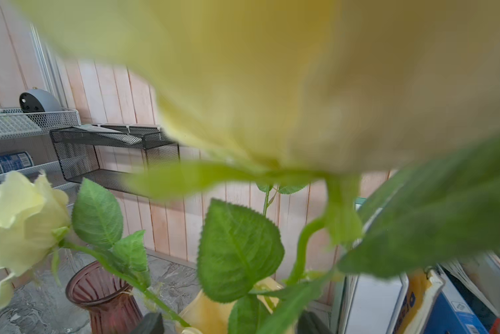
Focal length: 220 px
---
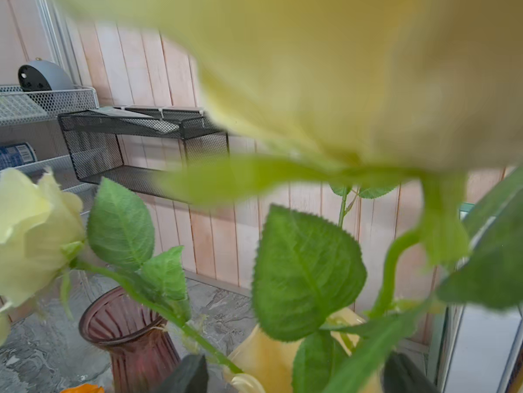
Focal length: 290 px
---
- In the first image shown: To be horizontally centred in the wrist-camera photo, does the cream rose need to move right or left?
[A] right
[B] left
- A
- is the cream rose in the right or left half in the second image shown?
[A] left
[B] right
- A
